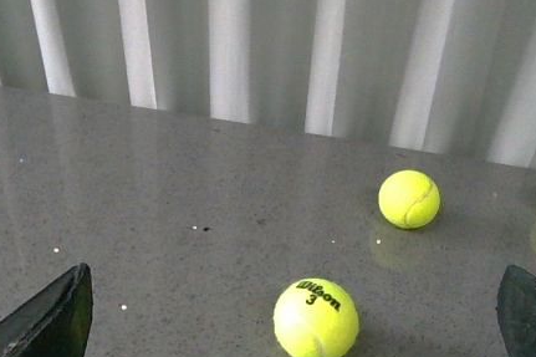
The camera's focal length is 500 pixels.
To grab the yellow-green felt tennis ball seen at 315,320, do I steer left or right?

right

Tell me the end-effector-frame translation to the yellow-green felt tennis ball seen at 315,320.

4.4 cm right; 21.0 cm down; 19.5 cm forward.

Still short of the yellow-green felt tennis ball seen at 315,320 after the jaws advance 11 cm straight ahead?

Yep.

